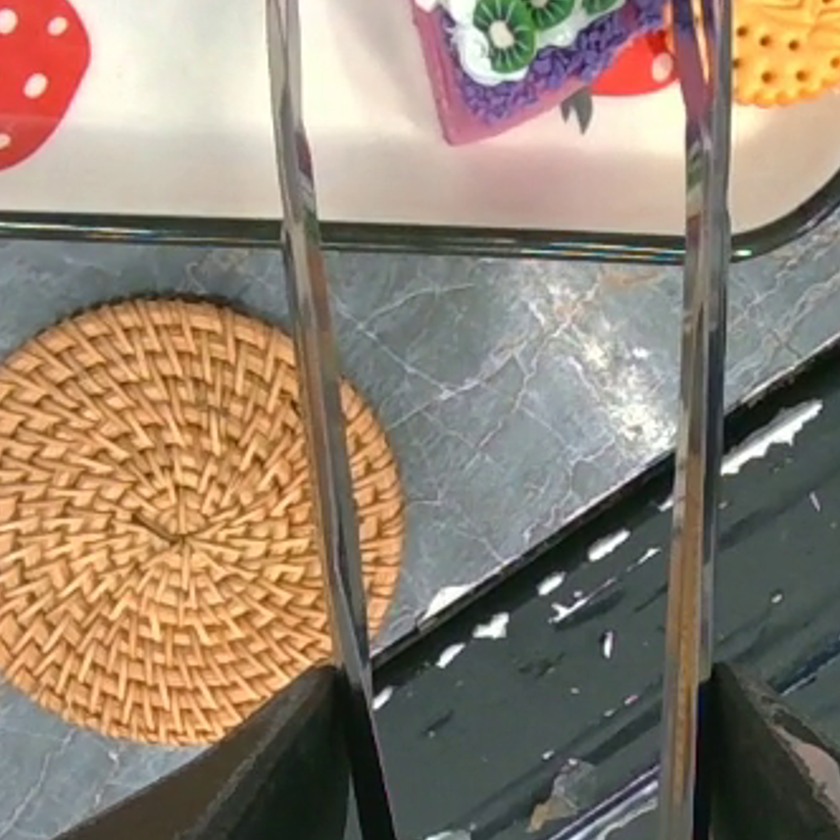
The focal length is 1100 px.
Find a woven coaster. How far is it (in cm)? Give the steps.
Position in the image: (130, 552)
Edges: (101, 306), (151, 738)
Apparent size = sqrt((151 - 101)^2 + (738 - 306)^2) = 435 px
True size: about 9.5 cm
Depth = focal length * true size / apparent size = 1100 * 9.5 / 435 = 24.0 cm
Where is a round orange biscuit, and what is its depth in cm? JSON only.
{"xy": [785, 61], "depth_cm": 22.1}
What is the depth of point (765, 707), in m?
0.12
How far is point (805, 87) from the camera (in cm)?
22.2
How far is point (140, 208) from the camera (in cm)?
21.4
